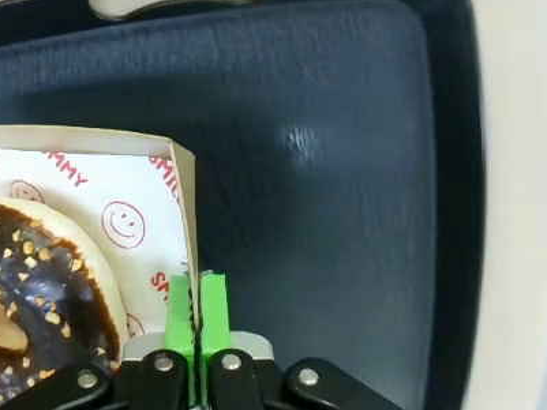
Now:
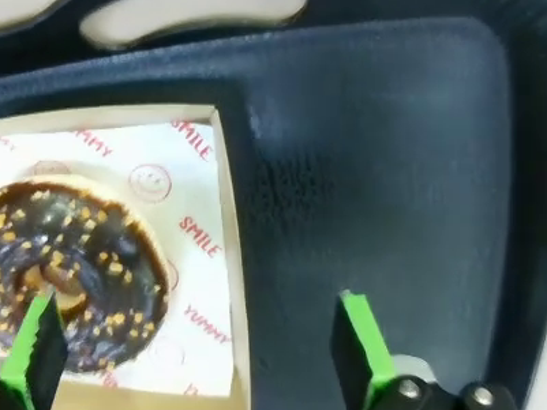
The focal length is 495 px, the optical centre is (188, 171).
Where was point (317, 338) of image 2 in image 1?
[278, 278]
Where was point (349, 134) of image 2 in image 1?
[299, 91]
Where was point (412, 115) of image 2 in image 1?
[350, 76]
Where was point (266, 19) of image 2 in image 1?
out of view
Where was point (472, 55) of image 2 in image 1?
[398, 29]
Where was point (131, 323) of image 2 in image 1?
hidden
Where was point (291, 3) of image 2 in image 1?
out of view
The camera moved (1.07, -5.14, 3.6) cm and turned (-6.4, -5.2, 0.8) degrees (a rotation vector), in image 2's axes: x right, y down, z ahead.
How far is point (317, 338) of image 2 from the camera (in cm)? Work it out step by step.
In image 1: (278, 278)
Lens distortion: too large to triangulate
Depth ≈ 22.0 cm
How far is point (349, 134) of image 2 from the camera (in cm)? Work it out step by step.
In image 1: (299, 91)
Lens distortion: too large to triangulate
Depth ≈ 19.0 cm
